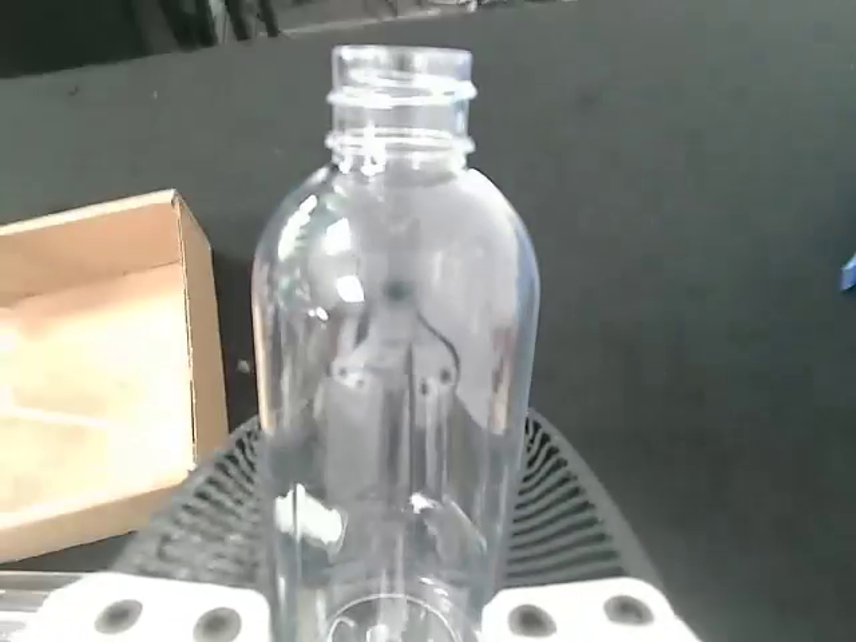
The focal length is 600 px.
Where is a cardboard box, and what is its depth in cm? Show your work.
Location: (114, 397)
Opposite edges: (113, 202), (113, 534)
Size in the image = 534 − 202 = 332 px
True size ≈ 15.9 cm
Distance from the camera = focal length × true size ÷ size in the image = 600 × 15.9 ÷ 332 = 28.7 cm
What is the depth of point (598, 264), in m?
0.31
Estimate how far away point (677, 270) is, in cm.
30.6
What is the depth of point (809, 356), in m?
0.28
